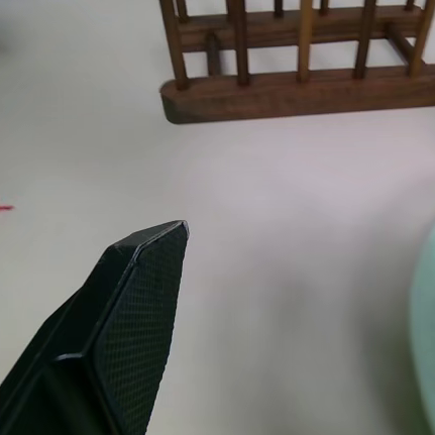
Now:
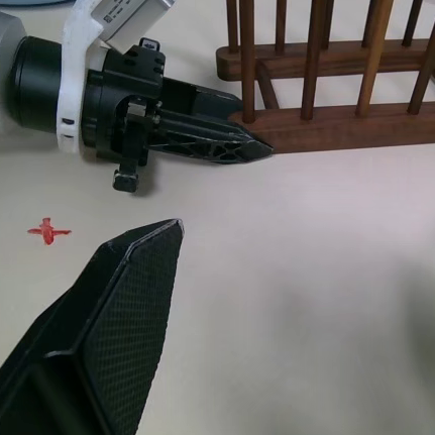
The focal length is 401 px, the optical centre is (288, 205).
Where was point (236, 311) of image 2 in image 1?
hidden
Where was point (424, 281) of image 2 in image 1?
[365, 251]
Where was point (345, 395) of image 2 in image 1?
[264, 368]
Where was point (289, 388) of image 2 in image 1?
[205, 360]
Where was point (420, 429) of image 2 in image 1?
[339, 403]
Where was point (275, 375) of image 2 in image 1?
[192, 348]
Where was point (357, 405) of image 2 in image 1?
[275, 378]
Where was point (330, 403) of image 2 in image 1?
[247, 376]
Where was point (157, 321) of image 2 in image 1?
on the gripper
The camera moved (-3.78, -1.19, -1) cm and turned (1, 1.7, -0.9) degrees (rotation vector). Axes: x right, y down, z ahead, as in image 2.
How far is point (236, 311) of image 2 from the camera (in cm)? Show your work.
Match in image 1: hidden, so can't triangulate
Depth ≈ 18.5 cm
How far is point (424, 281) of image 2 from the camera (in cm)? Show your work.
Match in image 1: (365, 251)
Lens distortion: small
Corrected for the turn = (365, 251) rotated by (-1, -1.7, 0.9) degrees = (352, 259)
Shift in x = 352 − 424 = -72 px
Pixels from centre = 352 − 288 = 64 px
Depth = (focal length × move right − pixels from centre × move ahead) / shift = (401 × (-3.78) − 64 × (-1)) / (-72) = (-1515.78 − (-64)) / (-72) = -1451.78 / (-72) = 20.2 cm
